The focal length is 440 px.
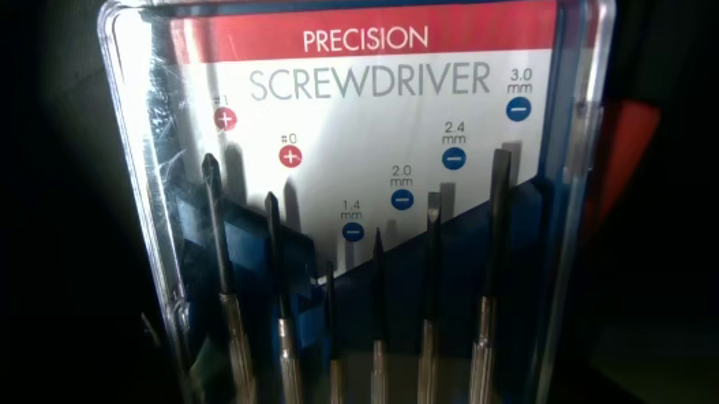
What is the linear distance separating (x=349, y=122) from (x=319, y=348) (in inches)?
1.75

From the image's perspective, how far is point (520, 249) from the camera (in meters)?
0.077

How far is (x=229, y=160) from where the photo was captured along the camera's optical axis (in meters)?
0.076

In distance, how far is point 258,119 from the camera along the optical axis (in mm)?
74

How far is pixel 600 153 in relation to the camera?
8.6cm

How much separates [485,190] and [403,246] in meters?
0.017

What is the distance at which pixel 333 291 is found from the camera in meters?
0.083

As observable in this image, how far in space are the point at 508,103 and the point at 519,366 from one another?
0.050m

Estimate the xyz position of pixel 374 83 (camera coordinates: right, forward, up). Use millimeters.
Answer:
(2, 70, 19)

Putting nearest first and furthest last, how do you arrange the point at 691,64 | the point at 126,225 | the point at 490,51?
the point at 490,51 < the point at 691,64 < the point at 126,225

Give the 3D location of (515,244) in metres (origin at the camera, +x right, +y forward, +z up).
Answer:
(0.027, 0.077, -0.007)

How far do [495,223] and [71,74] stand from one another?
97 mm

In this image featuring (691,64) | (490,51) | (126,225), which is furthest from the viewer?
(126,225)

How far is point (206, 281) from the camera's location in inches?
3.26

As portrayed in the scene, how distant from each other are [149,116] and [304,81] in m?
0.027

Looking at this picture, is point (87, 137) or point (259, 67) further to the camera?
point (87, 137)

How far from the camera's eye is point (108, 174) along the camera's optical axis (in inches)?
4.18

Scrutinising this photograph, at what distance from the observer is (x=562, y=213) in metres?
0.075

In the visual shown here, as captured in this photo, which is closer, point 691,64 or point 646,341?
point 691,64

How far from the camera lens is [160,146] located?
3.00 inches

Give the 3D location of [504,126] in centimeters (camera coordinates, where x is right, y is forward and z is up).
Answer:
(2.3, 7.0, 1.2)

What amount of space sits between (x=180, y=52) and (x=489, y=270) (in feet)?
0.209

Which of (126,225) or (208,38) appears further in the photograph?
(126,225)
